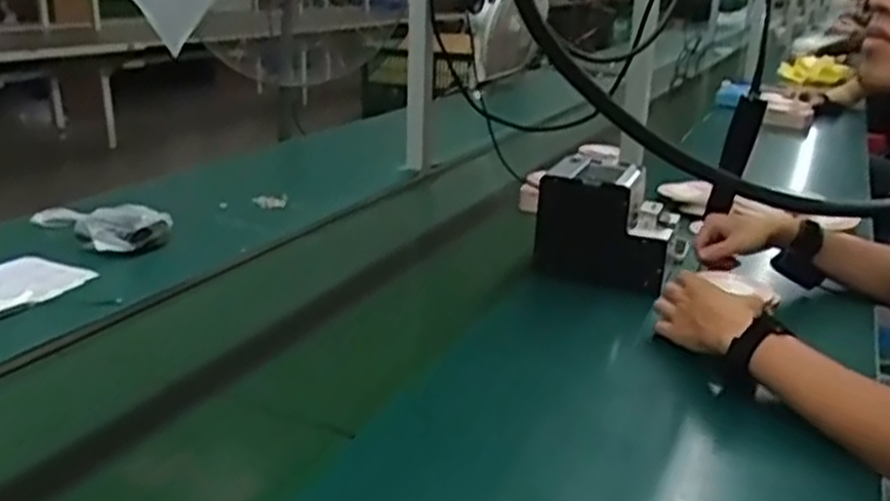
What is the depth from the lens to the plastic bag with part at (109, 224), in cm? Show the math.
Edge pixels: (29, 222), (173, 222)
Actual span across the view ≈ 21.4 cm
Span in the image = 173 - 29 = 144 px
Focal length ≈ 810 px
Depth = focal length · actual span / span in the image = 810 · 21.4 / 144 = 120.4 cm
